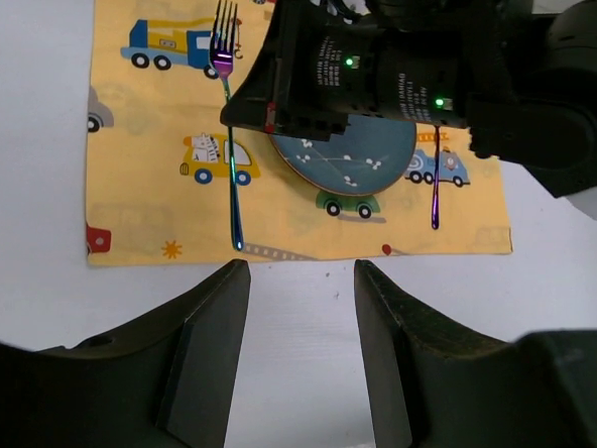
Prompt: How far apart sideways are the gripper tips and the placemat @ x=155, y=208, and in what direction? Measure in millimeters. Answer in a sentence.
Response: The arm's lateral step to align the jaws with the placemat @ x=155, y=208 is 156 millimeters to the left.

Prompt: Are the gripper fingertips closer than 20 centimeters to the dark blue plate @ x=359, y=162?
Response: no

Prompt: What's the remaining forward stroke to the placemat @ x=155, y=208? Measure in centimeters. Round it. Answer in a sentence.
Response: Along the tool axis, the placemat @ x=155, y=208 sits beyond the tool tip by 18 centimeters.

